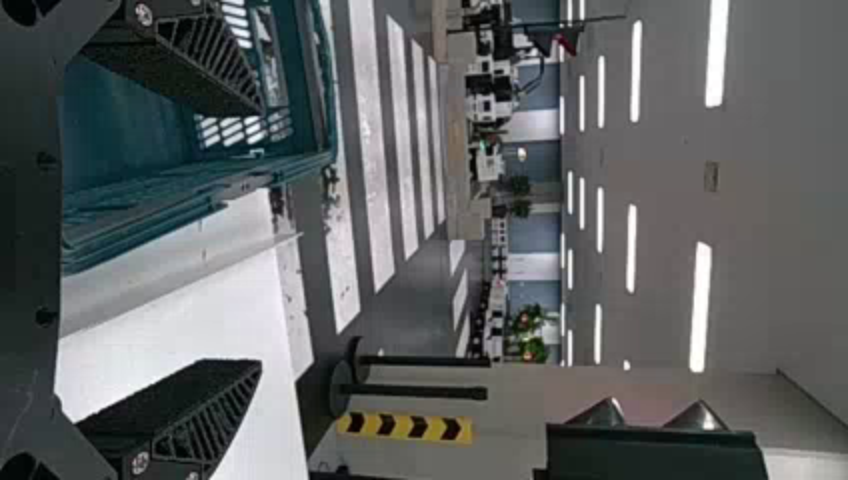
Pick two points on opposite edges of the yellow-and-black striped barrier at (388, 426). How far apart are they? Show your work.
Physical size ≈ 77.0 cm
Endpoints: (338, 423), (470, 432)
Size in pixels = √((470 − 338)² + (432 − 423)²) = 132 px
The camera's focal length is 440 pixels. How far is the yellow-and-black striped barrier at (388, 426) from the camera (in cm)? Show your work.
Depth = focal length × physical size ÷ size in pixels = 440 × 77.0 ÷ 132 = 256.7 cm
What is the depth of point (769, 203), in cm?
280.6
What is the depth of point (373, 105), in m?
3.33
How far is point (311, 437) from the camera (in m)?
2.24
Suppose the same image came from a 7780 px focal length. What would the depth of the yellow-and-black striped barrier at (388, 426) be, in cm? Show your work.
Depth = focal length × physical size ÷ size in pixels = 7780 × 77.0 ÷ 132 = 4538.3 cm
